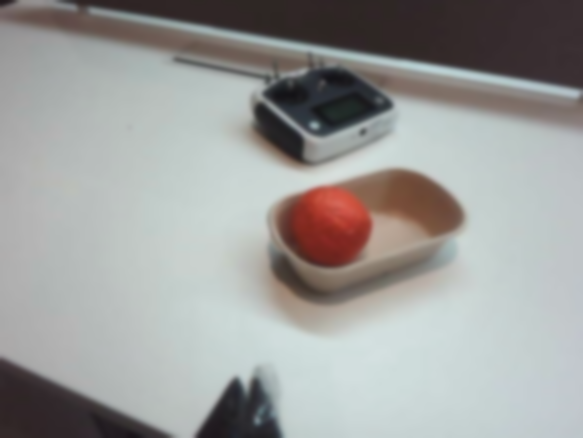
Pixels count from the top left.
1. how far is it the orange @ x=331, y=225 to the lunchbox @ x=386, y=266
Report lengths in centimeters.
6.6 centimetres
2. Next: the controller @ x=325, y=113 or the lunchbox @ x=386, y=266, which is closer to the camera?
the lunchbox
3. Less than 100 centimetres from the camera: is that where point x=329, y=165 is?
yes
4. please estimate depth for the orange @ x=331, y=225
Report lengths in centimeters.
39.3 centimetres
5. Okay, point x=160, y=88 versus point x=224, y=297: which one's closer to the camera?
point x=224, y=297
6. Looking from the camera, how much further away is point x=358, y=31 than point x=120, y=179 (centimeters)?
23.2 centimetres
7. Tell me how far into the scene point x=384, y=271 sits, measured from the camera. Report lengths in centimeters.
42.4 centimetres
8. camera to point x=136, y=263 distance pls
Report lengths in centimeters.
44.0 centimetres
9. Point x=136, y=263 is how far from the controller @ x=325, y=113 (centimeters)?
29.9 centimetres
